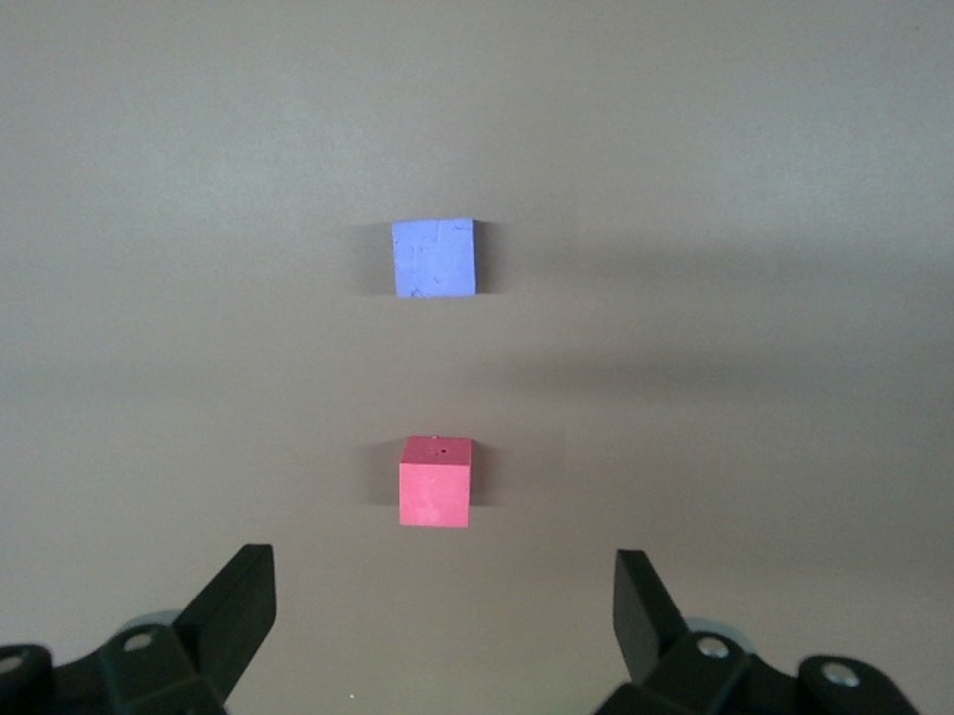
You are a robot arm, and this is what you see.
Question: If you slide a card upward over the picture from the bottom, which of the pinkish-red cube located at (x=436, y=462) or the bluish-purple cube located at (x=436, y=246) disappears later?
Answer: the bluish-purple cube

Question: A caption banner slides in from one edge of the photo. From which edge, bottom or top, must it come to cover the pinkish-red cube located at (x=436, y=462) before the bluish-purple cube located at (x=436, y=246)?
Answer: bottom

